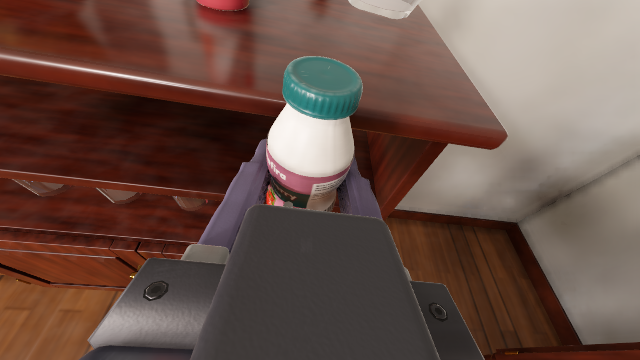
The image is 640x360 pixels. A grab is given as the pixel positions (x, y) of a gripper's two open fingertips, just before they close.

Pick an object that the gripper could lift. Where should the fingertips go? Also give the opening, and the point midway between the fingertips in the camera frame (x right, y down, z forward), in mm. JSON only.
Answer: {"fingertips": [[248, 153], [362, 120]], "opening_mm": 65, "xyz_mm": [-4, -22, 116]}

